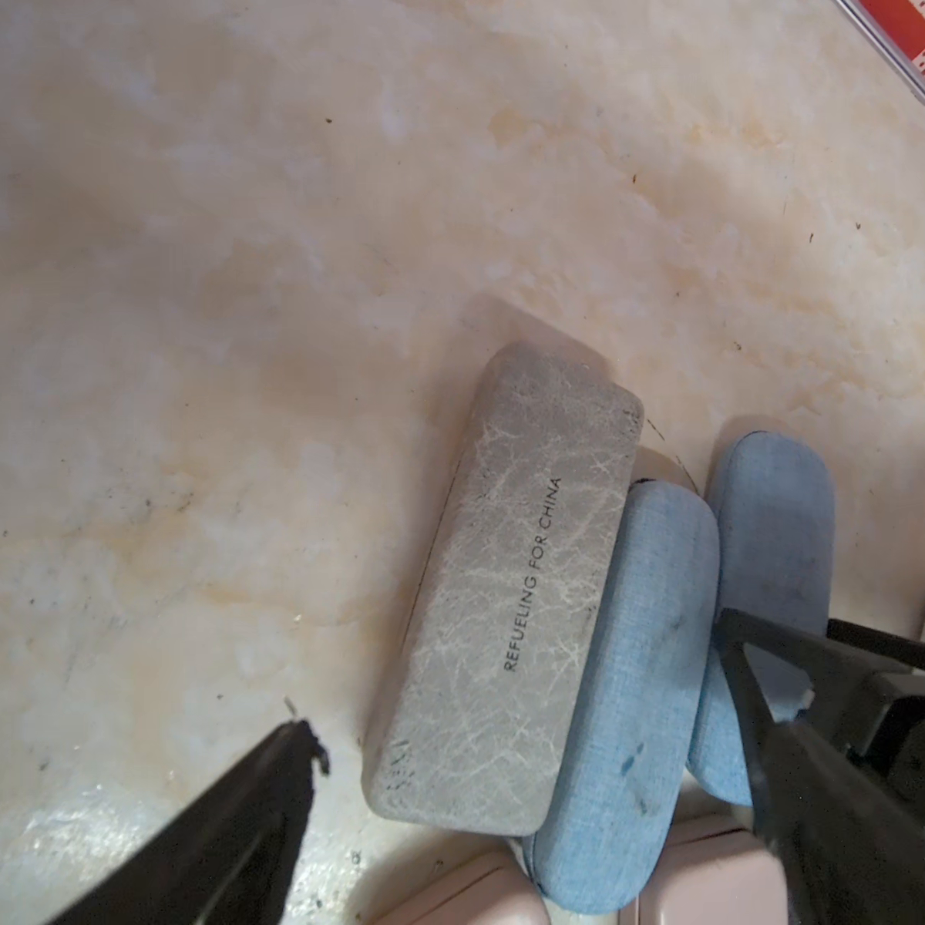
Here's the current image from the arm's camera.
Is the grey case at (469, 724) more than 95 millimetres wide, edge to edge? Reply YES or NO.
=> NO.
